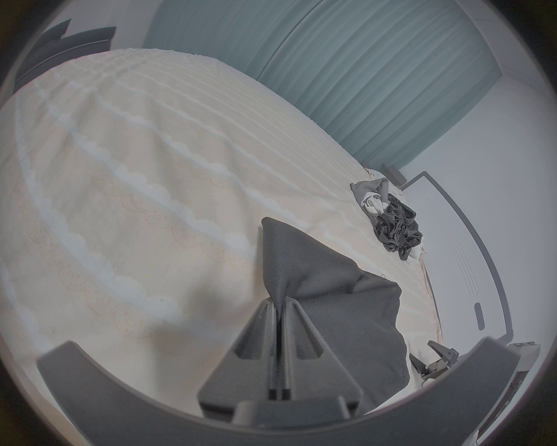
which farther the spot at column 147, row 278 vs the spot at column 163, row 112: The spot at column 163, row 112
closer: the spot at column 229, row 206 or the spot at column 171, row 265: The spot at column 171, row 265
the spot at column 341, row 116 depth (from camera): 1.149 m
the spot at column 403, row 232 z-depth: 0.430 m
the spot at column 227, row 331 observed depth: 0.093 m
